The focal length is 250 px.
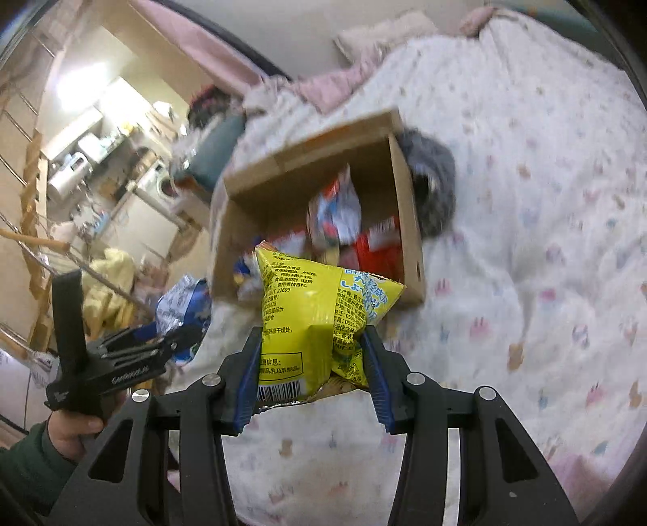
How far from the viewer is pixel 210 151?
2.146 feet

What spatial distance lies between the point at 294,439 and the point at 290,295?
23.7 centimetres

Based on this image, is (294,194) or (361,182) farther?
(294,194)

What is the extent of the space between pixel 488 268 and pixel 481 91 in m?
0.44

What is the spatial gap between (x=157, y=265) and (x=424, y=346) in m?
2.70

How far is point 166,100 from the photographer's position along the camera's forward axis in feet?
7.39

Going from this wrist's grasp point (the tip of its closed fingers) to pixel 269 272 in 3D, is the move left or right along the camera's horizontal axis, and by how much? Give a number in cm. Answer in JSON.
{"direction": "left", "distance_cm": 2.2}

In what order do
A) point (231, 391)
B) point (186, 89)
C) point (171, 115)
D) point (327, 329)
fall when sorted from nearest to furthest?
point (231, 391) < point (327, 329) < point (186, 89) < point (171, 115)

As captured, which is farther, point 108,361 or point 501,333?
point 501,333

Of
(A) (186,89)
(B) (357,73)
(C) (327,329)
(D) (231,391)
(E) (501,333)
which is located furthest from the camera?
(A) (186,89)

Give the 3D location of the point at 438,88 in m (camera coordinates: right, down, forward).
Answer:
(0.310, -0.446, 0.438)

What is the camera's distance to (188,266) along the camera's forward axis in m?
2.00

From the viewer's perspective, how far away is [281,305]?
0.341 ft

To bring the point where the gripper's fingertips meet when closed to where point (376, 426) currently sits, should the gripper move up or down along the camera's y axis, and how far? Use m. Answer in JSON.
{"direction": "down", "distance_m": 0.123}

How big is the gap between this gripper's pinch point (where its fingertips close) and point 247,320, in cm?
29.4

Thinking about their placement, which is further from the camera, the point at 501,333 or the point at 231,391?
the point at 501,333

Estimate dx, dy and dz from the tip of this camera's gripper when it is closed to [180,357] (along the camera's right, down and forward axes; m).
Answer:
(-0.126, 0.047, 0.071)

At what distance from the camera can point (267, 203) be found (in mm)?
415

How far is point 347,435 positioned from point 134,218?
2.85 meters

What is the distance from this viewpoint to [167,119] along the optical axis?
90.65 inches

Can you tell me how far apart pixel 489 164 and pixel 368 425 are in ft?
1.25

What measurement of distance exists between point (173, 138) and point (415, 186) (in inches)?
126.54

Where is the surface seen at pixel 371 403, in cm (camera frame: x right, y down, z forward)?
(6.1, 14.1, 23.1)

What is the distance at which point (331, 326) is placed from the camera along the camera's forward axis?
0.311ft

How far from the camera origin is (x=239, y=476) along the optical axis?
0.23 m

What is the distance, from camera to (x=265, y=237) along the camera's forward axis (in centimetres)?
46.0

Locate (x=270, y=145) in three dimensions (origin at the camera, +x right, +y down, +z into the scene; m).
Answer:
(-0.127, -0.365, 0.667)
